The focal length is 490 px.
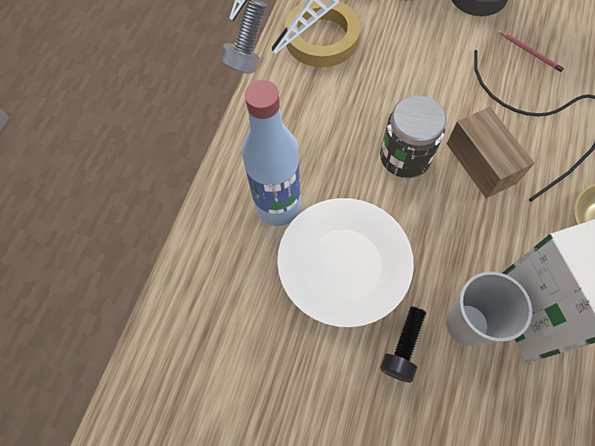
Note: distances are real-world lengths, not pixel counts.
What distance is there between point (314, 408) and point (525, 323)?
240mm

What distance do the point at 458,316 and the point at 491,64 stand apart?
0.42 meters

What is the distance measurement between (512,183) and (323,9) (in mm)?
338

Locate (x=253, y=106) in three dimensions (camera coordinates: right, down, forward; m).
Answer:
(-0.038, -0.101, 0.422)

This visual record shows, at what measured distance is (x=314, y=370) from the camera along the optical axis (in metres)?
0.56

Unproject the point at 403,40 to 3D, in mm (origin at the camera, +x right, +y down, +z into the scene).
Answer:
(162, -279, 743)

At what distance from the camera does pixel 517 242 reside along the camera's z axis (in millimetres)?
611

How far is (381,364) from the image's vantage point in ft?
1.75

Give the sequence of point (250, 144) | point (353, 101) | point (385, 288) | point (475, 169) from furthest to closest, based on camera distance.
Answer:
point (353, 101) > point (475, 169) > point (385, 288) > point (250, 144)

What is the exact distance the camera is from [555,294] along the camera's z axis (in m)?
0.46

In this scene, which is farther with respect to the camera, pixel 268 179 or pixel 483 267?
pixel 483 267

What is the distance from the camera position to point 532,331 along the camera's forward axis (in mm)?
519

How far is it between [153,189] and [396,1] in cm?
88.6

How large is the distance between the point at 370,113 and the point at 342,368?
1.162ft

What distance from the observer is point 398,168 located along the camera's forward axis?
2.058ft

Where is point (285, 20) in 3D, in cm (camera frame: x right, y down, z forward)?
(-1.7, -30.6, 73.3)

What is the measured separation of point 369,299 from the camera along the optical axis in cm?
57.9

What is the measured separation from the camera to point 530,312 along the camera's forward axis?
0.48 meters

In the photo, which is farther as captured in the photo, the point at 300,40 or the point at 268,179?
the point at 300,40

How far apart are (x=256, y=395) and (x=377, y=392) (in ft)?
0.45

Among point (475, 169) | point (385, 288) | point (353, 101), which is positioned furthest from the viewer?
point (353, 101)

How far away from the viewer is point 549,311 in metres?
0.47
